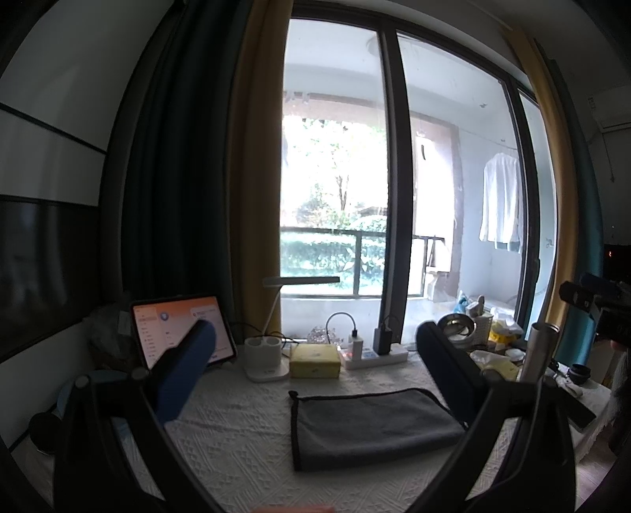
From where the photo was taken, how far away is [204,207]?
0.532m

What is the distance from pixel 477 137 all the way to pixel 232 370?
1.340 m

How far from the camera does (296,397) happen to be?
43.4cm

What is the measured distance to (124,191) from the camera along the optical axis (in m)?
0.463

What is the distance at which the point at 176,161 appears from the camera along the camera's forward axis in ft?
1.698

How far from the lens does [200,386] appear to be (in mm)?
421

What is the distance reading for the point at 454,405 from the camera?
0.218 ft

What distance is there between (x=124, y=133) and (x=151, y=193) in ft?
0.631

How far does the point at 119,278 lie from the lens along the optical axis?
467 millimetres

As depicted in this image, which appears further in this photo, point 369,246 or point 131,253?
point 369,246

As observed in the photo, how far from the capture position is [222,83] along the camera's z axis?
1.515 ft

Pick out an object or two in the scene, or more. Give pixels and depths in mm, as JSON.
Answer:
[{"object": "white textured tablecloth", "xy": [236, 437], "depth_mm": 300}, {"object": "yellow box", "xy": [315, 359], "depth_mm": 527}, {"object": "lit tablet", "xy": [177, 328], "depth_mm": 468}, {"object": "dark grey towel", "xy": [370, 426], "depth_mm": 343}]

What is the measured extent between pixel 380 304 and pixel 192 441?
72.5 centimetres

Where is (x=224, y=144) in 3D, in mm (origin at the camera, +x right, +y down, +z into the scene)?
(-215, -270, 511)

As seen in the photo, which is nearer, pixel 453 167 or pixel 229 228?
pixel 229 228

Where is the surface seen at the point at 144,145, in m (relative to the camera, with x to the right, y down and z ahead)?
(-0.447, -0.292, 0.474)

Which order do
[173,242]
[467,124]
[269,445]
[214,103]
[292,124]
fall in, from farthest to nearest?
[467,124] > [292,124] > [173,242] > [214,103] > [269,445]

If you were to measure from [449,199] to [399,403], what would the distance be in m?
0.820
